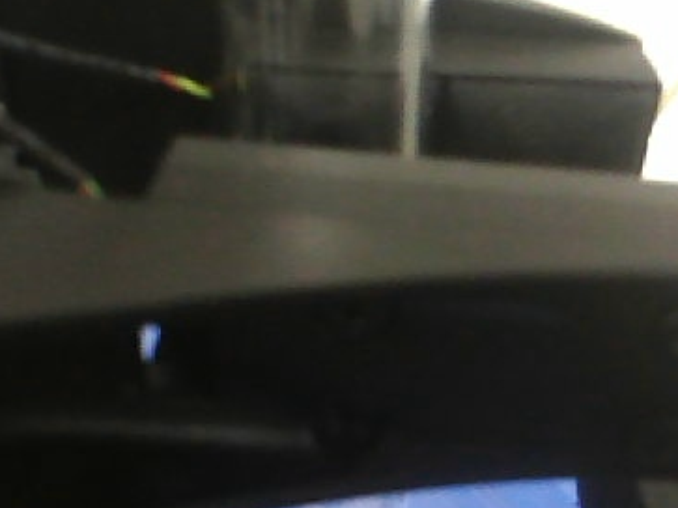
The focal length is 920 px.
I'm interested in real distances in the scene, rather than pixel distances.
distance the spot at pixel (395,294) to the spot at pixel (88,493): 1.0in
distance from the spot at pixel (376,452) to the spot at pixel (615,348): 0.8in
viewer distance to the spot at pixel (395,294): 2.4in
